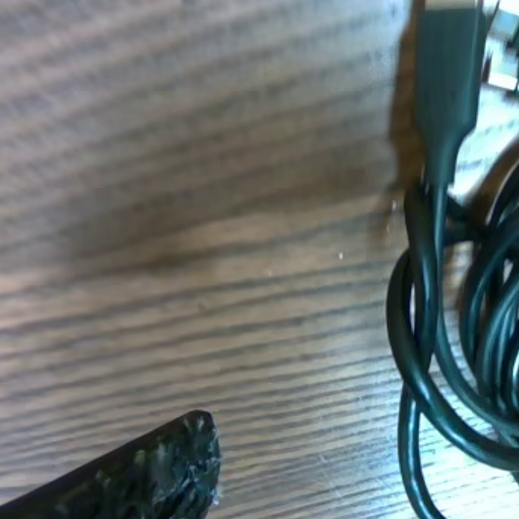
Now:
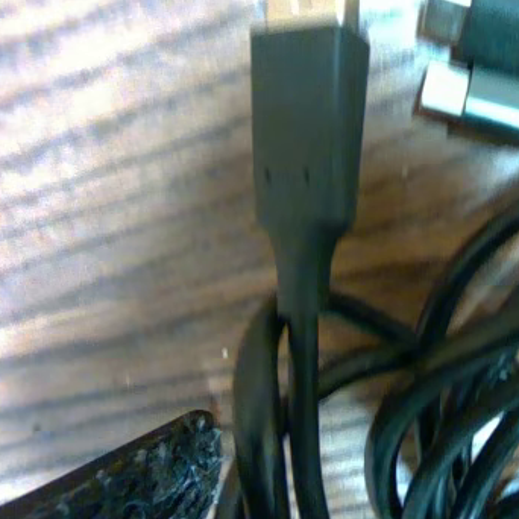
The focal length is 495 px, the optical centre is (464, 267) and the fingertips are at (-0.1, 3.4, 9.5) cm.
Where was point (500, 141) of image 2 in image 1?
out of view
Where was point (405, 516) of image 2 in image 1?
[482, 342]
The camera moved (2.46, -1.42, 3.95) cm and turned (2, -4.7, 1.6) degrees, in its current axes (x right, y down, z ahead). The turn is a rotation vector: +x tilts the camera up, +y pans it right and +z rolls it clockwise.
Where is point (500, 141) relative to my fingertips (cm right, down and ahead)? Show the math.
In image 1: out of view, so can't triangulate
Depth by eye ≈ 9.0 cm
Right of the camera = (x - centre x) × depth / focal length = (500 - 464) × 9.0 / 495 = 0.7 cm
Down from the camera = (y - centre y) × depth / focal length = (141 - 267) × 9.0 / 495 = -2.3 cm
From the fingertips = (right, down, depth) - fingertips = (0.7, -2.3, 9.0) - (-0.1, 3.4, 9.5) = (0.8, -5.7, -0.5) cm
Would closing now pinch that exact spot? no
